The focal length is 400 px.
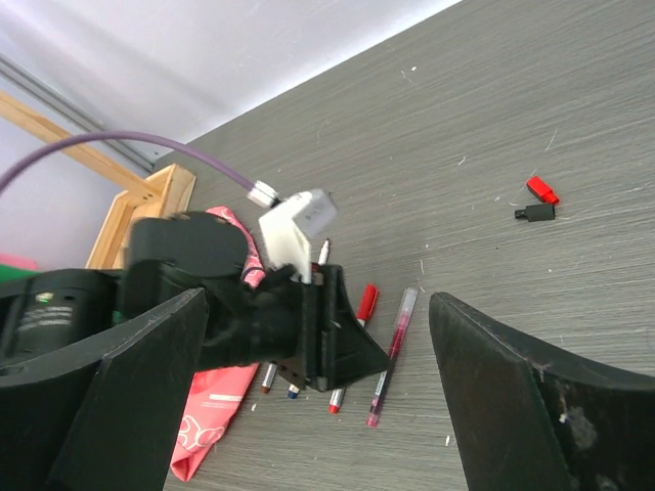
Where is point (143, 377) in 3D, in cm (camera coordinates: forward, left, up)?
(9.9, 4.4, -3.2)

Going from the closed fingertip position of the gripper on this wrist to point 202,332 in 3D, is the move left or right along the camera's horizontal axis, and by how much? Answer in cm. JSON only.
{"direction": "left", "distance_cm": 4.1}

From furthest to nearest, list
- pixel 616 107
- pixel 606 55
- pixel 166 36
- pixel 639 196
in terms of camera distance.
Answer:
pixel 166 36
pixel 606 55
pixel 616 107
pixel 639 196

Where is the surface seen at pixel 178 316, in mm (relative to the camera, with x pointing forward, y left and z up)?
(122, 44, -20)

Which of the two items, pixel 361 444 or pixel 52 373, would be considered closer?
pixel 52 373

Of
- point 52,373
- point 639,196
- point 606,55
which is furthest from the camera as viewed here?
point 606,55

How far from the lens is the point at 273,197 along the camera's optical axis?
34.8 cm

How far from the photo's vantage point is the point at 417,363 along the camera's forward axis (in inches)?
15.21

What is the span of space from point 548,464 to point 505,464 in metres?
0.018

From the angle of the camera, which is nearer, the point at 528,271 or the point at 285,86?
the point at 528,271

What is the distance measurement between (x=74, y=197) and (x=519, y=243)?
925 mm

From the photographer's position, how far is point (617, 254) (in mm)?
329

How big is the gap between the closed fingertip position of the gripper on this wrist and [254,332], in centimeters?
15.2

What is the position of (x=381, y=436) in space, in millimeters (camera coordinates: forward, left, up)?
(375, -55, -174)

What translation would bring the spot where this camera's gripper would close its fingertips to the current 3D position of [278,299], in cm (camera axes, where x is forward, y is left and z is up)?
(16.1, 3.1, -2.0)

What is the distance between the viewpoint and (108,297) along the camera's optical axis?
0.266 m

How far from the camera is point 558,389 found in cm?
6.8

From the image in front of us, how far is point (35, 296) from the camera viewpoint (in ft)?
0.797

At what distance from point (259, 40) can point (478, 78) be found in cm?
41.8

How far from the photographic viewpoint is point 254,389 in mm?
489

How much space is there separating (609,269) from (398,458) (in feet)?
0.791

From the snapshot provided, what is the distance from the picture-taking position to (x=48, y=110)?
2.926 ft

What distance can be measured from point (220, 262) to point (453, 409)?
147 millimetres

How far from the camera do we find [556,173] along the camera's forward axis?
39.1cm

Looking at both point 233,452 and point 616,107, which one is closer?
point 616,107

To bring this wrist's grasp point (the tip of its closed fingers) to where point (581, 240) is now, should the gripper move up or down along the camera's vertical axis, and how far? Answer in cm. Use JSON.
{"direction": "up", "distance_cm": 2.6}

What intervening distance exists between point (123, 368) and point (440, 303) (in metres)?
0.097
